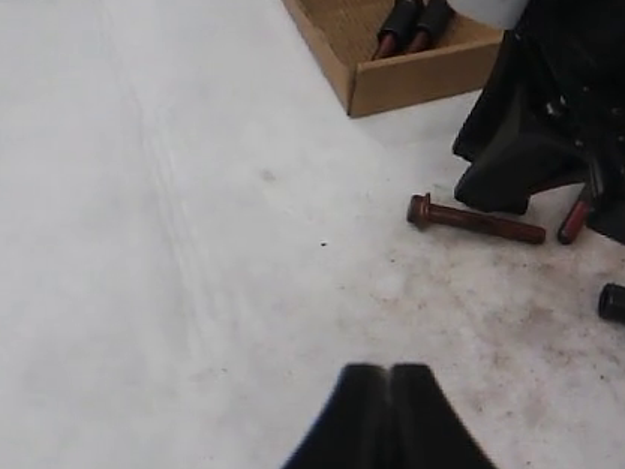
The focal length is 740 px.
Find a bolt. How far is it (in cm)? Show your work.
Pixel: (421, 215)
Edge pixels: (410, 206), (535, 243)
Apparent size = √((535 - 410)² + (243 - 206)²) = 130 px
Actual size ≈ 6.9 cm
Depth = focal length · actual size / apparent size = 740 · 6.9 / 130 = 39.3 cm
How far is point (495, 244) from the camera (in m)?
0.389
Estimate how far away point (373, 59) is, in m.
0.460
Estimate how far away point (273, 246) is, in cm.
37.3
